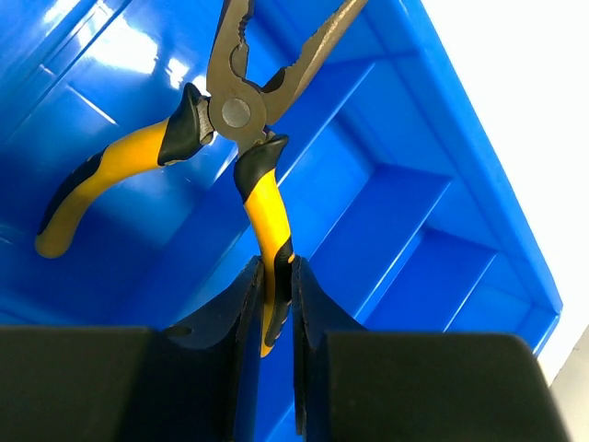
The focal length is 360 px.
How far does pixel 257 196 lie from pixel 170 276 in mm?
73

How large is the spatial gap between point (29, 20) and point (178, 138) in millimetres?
87

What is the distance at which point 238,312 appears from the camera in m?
0.089

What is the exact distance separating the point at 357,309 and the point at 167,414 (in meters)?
0.155

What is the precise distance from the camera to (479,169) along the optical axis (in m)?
0.185

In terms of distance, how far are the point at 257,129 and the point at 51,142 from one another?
100 millimetres

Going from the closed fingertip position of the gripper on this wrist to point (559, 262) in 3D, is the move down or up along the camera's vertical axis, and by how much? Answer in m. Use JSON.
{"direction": "down", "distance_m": 0.028}

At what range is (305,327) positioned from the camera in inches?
3.14

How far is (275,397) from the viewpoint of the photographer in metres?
0.190

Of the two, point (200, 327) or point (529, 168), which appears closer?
point (200, 327)

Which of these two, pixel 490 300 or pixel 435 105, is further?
pixel 490 300

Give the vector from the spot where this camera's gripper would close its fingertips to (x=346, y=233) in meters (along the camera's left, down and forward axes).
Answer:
(-0.039, -0.012, 0.078)

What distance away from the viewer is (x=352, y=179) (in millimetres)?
236

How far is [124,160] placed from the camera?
4.51 inches

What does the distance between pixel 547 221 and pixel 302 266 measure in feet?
1.253

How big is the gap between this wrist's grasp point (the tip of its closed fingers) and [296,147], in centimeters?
5.0

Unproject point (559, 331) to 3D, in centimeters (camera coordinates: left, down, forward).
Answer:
(-37.5, 14.8, 50.5)

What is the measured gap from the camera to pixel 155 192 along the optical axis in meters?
0.176

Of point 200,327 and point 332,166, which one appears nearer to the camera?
point 200,327

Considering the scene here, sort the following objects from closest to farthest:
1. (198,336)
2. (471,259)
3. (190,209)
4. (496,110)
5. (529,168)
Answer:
(198,336) → (190,209) → (471,259) → (496,110) → (529,168)

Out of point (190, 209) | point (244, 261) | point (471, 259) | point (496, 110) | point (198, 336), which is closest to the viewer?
point (198, 336)

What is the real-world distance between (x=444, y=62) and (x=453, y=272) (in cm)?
15.7

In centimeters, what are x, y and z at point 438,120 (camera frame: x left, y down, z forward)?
(-6.9, -5.1, 17.2)

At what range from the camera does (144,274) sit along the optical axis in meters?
0.184

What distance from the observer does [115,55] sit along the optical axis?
0.496ft

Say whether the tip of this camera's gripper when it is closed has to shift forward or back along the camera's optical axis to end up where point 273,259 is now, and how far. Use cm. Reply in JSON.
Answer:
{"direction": "back", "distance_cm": 2.4}

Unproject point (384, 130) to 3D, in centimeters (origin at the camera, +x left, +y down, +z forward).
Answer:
(-5.2, -5.6, 20.8)
